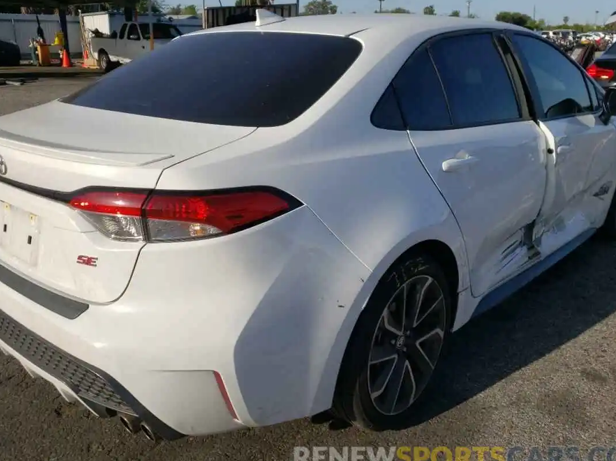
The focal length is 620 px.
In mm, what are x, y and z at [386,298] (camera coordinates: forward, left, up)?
(2301, -288, -248)

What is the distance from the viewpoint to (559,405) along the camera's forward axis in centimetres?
281

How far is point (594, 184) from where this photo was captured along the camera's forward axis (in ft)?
13.4

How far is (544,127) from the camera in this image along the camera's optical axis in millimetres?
3343

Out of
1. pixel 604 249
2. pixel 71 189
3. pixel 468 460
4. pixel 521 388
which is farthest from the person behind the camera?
pixel 604 249

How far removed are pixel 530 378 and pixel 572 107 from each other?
1728 mm

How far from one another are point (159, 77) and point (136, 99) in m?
0.24

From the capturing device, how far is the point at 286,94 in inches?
92.5

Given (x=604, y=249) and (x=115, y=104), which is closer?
(x=115, y=104)

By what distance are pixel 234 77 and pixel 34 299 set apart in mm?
1161

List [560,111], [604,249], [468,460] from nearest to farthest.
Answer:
[468,460], [560,111], [604,249]

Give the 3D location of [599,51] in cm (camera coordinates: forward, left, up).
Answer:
(2659, -1251, 769)

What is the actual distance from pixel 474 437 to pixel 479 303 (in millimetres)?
665

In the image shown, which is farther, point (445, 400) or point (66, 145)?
point (445, 400)

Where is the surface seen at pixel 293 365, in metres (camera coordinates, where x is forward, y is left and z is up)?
(2.03, 0.05, -0.44)

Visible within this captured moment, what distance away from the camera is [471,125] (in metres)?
2.85

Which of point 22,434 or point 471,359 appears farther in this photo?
point 471,359

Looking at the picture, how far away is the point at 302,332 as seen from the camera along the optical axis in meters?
2.01

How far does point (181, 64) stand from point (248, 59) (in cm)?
35

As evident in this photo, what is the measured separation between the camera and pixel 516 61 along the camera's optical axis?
3.34 metres

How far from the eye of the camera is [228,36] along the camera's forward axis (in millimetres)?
3033

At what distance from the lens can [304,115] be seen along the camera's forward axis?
221 cm

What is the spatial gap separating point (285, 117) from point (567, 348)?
2.08 m
